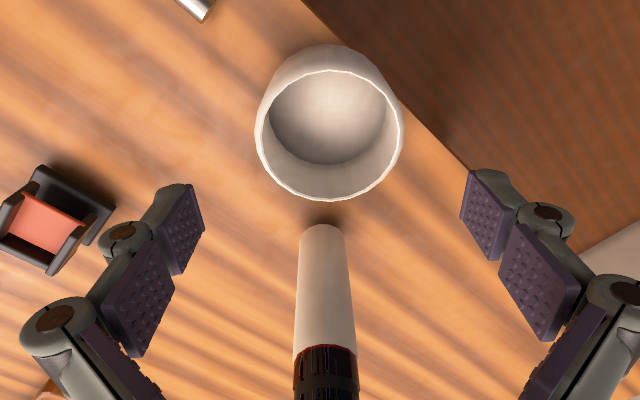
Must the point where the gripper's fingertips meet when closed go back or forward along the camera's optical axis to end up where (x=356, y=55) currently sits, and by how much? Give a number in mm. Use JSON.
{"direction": "forward", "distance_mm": 76}

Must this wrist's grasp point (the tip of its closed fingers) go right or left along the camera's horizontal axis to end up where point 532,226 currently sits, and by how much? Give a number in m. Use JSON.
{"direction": "right", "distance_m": 0.059}

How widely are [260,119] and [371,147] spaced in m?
0.10

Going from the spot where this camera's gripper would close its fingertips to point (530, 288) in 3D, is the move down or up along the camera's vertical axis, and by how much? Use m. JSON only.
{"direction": "down", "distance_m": 0.025}

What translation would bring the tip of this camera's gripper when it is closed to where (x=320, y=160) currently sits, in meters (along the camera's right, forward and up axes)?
(-0.004, 0.134, 0.031)

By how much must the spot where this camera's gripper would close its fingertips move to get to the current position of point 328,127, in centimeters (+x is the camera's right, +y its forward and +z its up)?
(0.2, 11.9, 5.4)

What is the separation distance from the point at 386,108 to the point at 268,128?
0.09m

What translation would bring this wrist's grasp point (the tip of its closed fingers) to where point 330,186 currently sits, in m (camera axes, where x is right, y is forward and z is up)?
(0.003, 0.109, 0.009)

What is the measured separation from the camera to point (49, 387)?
16.33 inches

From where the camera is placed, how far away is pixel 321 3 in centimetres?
86.1

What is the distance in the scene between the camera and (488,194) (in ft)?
0.39

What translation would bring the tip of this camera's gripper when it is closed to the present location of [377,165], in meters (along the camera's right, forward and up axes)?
(0.036, 0.100, 0.024)

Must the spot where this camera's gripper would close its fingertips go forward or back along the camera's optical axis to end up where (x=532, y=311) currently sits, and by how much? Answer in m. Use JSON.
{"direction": "back", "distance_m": 0.044}

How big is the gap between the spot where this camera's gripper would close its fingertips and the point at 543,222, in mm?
73

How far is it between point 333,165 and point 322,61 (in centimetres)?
10.1

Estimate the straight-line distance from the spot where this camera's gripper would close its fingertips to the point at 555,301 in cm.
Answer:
8.1

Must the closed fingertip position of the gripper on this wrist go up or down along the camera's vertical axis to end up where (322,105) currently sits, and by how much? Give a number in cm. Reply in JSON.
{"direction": "up", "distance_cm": 6.8}

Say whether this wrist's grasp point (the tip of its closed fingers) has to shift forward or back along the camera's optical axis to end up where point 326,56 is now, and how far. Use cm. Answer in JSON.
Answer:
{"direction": "forward", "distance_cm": 5.4}

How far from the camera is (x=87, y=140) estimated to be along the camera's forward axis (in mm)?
265

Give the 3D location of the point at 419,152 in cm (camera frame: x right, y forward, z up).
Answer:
(7.9, 27.4, 3.8)
